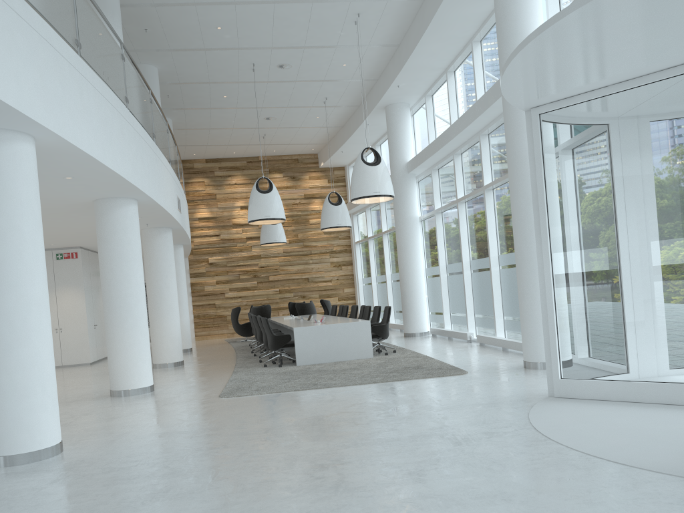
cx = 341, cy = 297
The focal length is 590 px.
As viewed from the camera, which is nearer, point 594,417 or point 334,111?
point 594,417

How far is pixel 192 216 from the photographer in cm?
2189

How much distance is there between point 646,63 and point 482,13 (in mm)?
6269

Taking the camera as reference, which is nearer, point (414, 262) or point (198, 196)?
point (414, 262)

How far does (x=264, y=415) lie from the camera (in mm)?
6763

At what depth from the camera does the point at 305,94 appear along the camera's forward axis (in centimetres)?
1589

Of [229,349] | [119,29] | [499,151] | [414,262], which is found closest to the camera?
[119,29]

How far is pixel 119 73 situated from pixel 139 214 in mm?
3201

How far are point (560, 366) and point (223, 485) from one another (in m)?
3.85

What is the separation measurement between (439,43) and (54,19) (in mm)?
7949

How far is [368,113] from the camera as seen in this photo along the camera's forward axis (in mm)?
16411

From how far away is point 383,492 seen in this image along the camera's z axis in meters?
3.88

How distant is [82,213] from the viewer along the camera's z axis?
10.4 m

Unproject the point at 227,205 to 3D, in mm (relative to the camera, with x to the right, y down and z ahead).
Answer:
(-4270, -3434, 22080)

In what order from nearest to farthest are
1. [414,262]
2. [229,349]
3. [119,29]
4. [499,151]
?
[119,29], [499,151], [414,262], [229,349]

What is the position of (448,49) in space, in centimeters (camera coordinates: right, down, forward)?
(220, -513, 1223)

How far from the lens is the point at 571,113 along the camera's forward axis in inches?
240

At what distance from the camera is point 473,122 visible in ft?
36.4

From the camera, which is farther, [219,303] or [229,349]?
[219,303]

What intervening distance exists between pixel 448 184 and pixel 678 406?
9.57 metres

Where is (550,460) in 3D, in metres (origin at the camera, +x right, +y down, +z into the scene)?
(1.49, 1.17, 4.25)

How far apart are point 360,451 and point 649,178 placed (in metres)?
3.75

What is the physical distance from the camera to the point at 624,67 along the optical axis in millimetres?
5325
